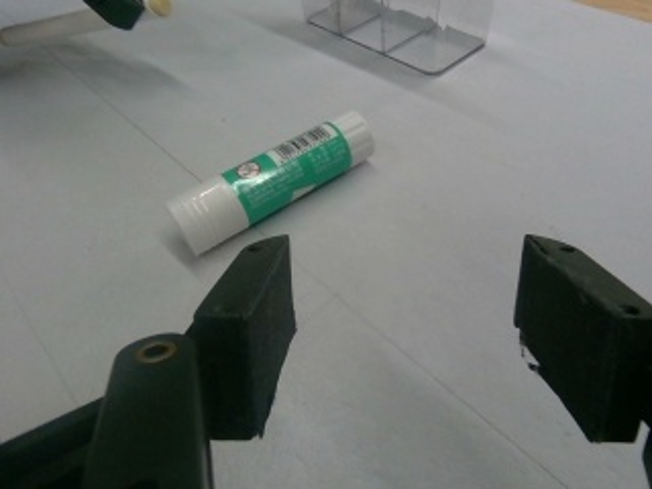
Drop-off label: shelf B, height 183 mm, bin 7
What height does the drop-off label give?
183 mm

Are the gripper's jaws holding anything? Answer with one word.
No

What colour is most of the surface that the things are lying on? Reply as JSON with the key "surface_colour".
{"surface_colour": "white"}

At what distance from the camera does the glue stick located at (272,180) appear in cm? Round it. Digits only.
19

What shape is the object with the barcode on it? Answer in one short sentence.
It is a cylinder.

